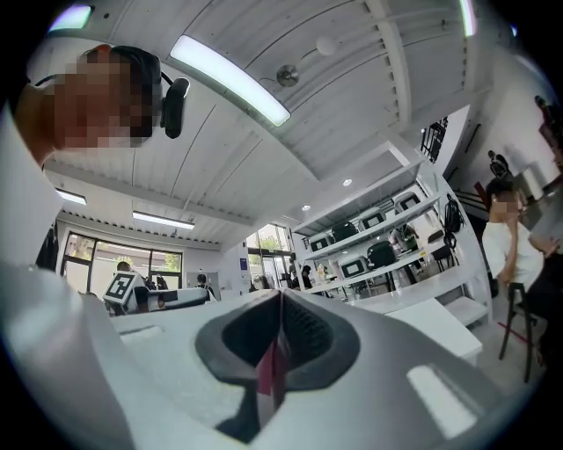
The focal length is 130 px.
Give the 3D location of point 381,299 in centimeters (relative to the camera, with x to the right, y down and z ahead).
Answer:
(120.7, 91.5, 126.8)

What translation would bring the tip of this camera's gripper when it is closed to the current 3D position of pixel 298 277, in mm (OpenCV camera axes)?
(219, 639, 1549)

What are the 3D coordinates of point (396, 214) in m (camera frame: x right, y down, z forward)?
(1.393, -0.129, 1.326)

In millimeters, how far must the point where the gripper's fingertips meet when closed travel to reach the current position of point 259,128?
1682

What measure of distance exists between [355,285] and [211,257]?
509.2 centimetres

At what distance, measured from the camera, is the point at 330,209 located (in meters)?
1.61

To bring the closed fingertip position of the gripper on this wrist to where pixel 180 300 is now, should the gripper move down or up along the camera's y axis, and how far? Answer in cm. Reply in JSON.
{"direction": "down", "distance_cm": 7.1}

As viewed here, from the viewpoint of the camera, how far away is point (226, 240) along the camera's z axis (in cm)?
421.1

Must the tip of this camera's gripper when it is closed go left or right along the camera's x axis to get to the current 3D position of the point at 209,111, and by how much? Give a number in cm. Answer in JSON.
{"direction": "left", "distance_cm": 81.3}

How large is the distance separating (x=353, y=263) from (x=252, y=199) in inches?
87.00

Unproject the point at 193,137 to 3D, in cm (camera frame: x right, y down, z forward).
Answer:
(-113.4, -110.6, 131.4)

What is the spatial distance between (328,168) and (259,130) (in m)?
1.48

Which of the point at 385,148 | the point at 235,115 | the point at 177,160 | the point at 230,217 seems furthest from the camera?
the point at 230,217

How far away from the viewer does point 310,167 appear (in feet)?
7.50

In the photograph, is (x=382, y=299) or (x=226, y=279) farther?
(x=226, y=279)

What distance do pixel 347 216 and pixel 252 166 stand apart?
1.68 metres

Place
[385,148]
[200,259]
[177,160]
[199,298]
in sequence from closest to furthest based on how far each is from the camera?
[199,298], [177,160], [385,148], [200,259]

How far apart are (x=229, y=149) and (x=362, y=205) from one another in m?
2.00

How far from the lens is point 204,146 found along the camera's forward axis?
1471 mm

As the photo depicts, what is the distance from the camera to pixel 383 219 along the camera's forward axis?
1.30 meters

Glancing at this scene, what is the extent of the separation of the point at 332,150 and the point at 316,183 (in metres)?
0.66

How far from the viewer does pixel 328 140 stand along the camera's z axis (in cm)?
182.0

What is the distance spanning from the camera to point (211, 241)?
4.13 meters

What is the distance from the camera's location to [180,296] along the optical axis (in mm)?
172

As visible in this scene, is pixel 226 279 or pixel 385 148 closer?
pixel 385 148

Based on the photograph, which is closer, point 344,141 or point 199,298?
point 199,298

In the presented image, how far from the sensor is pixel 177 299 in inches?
6.53
